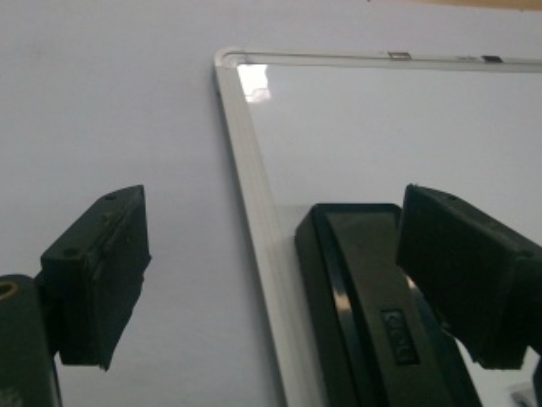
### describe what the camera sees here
Two dark gripper fingers are over a pale surface with the corner of a light-framed whiteboard, and a black block that looks like a board eraser lies on the board by the right finger.

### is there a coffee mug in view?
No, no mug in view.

### camera to the eraser at (349, 280) distance pls
Answer in cm.
16.0 centimetres

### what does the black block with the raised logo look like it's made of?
Its top looks like hard, shiny black plastic.

